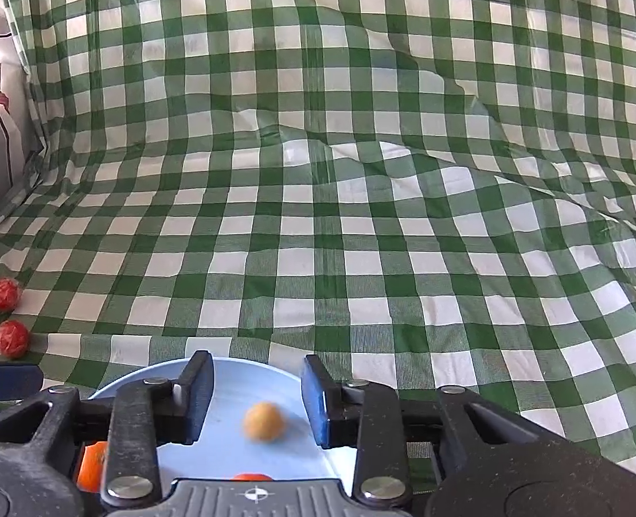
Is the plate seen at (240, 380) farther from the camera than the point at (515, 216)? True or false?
false

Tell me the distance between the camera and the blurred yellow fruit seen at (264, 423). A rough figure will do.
25cm

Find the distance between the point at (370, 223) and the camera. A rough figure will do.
44cm

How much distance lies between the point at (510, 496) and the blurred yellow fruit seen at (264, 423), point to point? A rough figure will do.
21cm

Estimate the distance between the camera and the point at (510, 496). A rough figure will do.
5cm

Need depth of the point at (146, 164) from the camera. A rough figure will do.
51cm

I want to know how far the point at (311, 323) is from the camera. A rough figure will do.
34cm

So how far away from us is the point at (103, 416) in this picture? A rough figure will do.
8cm

